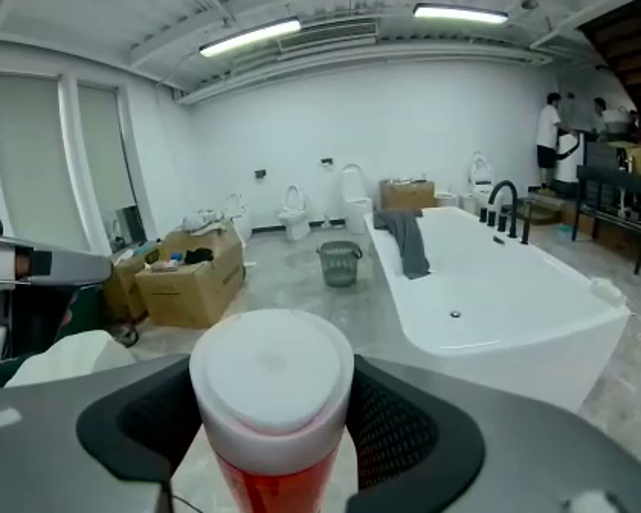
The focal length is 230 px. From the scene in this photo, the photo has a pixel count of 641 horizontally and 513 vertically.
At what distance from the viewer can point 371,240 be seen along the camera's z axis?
1.301 m

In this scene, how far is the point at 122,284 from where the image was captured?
1.364 metres

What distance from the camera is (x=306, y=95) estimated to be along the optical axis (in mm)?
3119

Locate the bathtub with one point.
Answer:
(507, 306)

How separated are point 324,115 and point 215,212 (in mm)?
2476

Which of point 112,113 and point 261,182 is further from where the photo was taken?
point 261,182

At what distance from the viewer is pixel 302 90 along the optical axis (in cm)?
309.4

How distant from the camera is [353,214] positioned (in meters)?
3.211

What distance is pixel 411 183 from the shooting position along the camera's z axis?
282.4cm

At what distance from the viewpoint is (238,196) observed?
11.421 feet

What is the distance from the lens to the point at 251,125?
3.311 metres

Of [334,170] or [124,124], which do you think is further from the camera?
[334,170]

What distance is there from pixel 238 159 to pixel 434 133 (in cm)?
316.3

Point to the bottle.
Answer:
(273, 474)

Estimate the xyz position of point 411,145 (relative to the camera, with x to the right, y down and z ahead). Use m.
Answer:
(1.434, -1.667, 3.304)

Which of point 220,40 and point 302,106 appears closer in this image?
point 220,40

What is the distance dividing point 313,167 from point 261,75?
1.593 metres

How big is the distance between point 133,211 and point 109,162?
27.50 inches

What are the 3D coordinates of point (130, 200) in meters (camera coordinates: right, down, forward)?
(-2.384, -0.701, 2.276)
